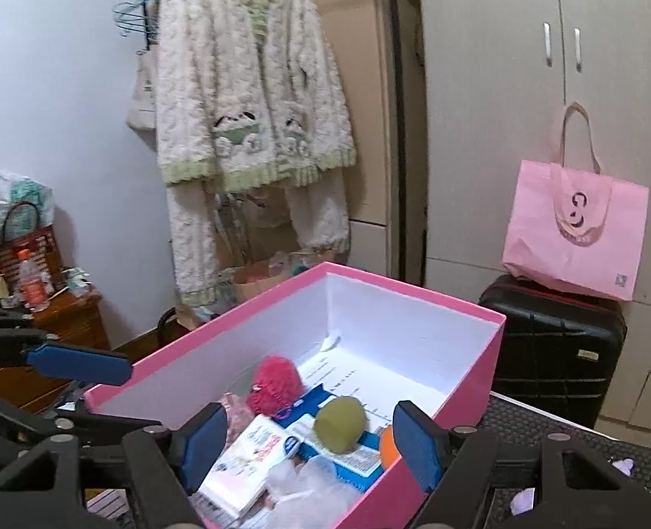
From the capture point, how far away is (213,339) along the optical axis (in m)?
0.36

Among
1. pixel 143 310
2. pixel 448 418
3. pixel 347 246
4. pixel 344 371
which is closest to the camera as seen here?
pixel 448 418

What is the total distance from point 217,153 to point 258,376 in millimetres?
731

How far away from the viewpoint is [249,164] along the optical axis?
1.02m

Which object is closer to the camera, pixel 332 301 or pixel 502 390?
pixel 332 301

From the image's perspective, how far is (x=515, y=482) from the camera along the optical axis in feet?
0.26

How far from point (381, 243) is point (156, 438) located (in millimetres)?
1301

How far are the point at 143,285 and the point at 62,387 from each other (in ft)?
2.01

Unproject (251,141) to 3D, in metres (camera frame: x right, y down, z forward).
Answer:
(-0.178, -0.306, 1.017)

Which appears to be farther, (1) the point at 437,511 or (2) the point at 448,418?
(2) the point at 448,418

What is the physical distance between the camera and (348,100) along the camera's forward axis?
4.104 ft

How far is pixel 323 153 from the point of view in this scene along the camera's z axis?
1.17m

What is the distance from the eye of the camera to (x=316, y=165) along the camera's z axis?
1206mm

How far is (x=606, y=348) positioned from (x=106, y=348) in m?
1.29

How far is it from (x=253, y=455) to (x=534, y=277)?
0.80 meters

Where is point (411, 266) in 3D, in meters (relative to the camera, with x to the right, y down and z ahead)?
(0.295, 0.005, 1.447)

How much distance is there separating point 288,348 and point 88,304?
860 mm

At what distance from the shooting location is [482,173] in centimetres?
100.9

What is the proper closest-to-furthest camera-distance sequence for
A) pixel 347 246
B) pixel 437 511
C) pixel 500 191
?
1. pixel 437 511
2. pixel 500 191
3. pixel 347 246

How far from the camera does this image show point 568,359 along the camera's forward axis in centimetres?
79.9

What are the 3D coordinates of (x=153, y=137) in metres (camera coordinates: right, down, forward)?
(-0.638, -0.494, 1.473)

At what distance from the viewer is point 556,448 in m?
0.08

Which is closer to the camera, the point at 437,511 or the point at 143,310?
the point at 437,511
